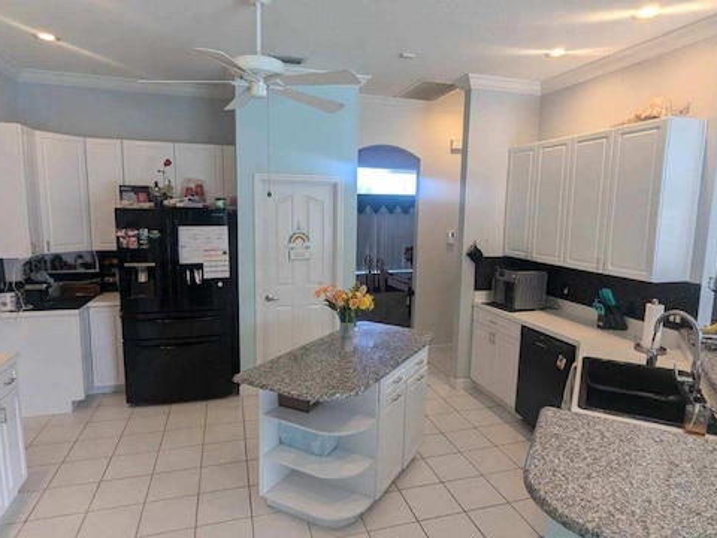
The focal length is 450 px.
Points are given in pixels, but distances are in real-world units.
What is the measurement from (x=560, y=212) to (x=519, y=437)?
70.8 inches

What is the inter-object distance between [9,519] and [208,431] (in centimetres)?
128

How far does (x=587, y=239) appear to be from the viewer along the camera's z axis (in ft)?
10.9

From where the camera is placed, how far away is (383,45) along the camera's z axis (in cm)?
321

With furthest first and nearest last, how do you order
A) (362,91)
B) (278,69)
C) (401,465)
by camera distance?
1. (362,91)
2. (401,465)
3. (278,69)

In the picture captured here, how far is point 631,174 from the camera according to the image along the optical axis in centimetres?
293

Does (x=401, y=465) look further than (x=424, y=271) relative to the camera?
No

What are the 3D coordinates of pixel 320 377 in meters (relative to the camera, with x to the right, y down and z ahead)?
(-0.20, 0.58, 2.39)

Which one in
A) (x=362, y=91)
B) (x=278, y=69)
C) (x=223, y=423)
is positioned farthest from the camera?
(x=362, y=91)

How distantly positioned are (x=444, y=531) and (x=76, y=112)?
4.64 meters

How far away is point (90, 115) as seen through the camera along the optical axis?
4.29 m

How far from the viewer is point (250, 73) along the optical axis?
2.33 metres

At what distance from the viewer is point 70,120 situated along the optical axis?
167 inches

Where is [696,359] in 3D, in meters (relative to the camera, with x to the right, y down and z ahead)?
(1.57, 0.42, 2.06)

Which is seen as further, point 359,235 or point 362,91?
point 359,235

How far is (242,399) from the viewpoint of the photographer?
4125 mm

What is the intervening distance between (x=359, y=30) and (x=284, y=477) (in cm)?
284

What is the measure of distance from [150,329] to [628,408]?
11.7 feet

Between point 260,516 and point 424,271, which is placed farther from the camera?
point 424,271

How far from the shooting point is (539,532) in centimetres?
244

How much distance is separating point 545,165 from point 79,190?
405 centimetres

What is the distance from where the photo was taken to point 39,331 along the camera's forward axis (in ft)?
12.1

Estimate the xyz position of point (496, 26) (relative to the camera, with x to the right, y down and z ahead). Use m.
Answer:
(0.86, -1.51, 2.78)
